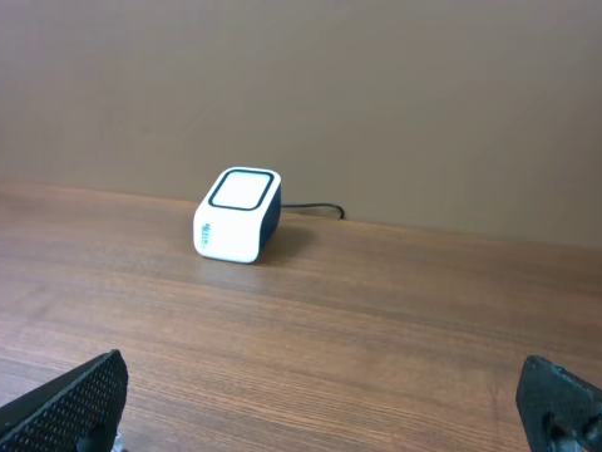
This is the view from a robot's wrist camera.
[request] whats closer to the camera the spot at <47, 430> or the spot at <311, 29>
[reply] spot at <47, 430>
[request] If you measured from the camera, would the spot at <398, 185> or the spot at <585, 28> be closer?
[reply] spot at <585, 28>
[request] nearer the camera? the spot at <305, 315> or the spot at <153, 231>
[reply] spot at <305, 315>
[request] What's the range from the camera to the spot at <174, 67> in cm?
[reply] 61.8
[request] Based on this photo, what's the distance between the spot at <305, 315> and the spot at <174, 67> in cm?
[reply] 43.1
